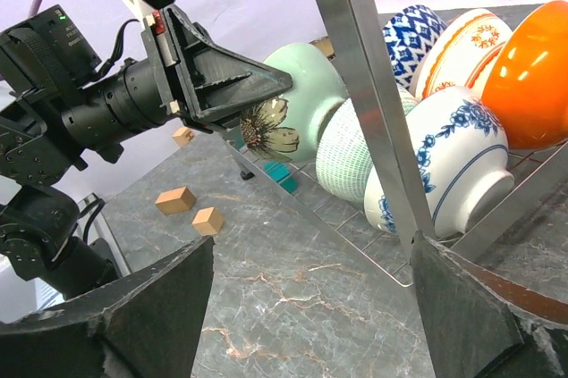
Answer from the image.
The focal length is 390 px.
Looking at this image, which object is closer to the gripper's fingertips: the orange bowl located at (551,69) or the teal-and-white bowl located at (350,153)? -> the teal-and-white bowl
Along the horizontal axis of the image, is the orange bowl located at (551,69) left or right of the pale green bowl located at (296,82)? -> right
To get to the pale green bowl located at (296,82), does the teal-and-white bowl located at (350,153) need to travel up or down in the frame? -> up
